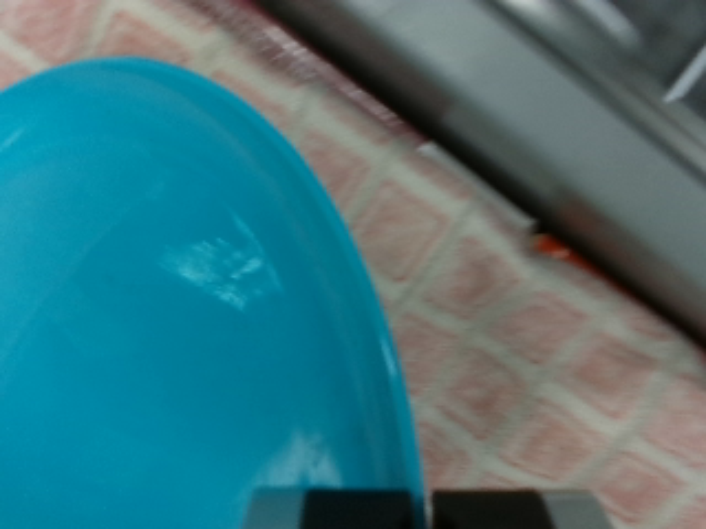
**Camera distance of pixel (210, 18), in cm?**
14.4

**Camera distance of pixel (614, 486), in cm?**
16.6

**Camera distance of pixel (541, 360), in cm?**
16.6

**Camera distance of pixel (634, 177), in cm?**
14.0

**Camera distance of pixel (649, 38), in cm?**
20.6

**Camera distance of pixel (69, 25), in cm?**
14.3

